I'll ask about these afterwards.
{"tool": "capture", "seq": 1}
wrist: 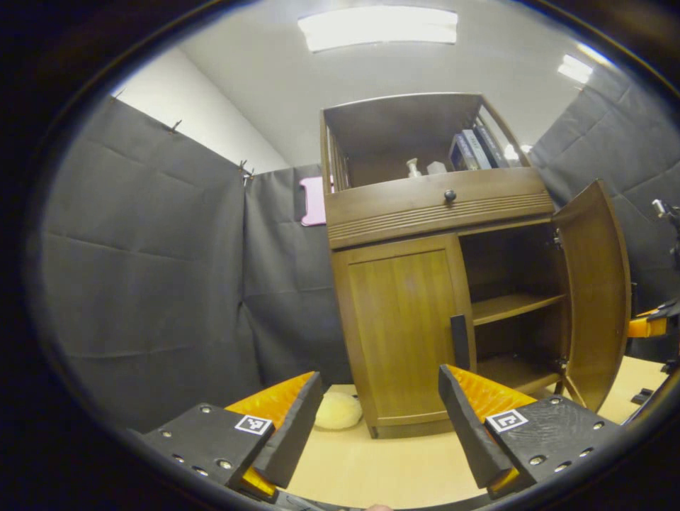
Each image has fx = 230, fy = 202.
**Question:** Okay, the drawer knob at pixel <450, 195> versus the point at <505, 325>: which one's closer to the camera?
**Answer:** drawer knob at pixel <450, 195>

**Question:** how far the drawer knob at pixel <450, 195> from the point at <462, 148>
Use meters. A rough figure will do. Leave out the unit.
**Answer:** 0.24

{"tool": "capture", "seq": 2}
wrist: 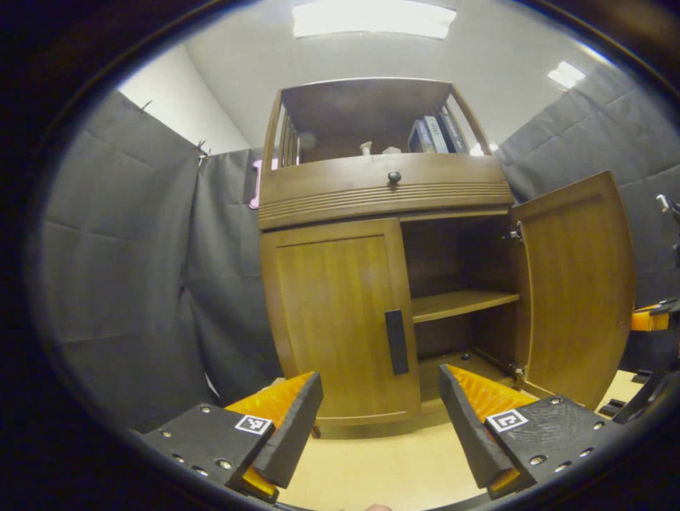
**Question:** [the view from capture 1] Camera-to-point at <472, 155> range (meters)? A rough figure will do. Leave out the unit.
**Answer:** 0.38

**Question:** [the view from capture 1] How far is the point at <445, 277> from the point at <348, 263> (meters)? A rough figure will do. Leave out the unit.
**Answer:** 0.14

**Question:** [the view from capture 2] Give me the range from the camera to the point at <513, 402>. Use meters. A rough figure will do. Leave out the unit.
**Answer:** 0.06

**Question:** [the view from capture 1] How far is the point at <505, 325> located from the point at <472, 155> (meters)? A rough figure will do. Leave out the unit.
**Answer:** 0.49

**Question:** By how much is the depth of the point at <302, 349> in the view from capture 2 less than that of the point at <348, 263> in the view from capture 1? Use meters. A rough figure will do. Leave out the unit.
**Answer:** 0.04

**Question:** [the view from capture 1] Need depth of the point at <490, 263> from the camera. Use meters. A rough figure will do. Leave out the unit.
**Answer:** 0.45

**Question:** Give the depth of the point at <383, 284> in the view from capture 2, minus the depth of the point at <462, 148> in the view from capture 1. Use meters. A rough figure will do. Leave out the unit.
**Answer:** -0.12

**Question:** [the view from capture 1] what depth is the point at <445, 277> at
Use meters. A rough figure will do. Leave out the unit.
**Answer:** 0.28

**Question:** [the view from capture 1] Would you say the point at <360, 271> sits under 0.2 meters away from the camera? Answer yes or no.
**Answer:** No

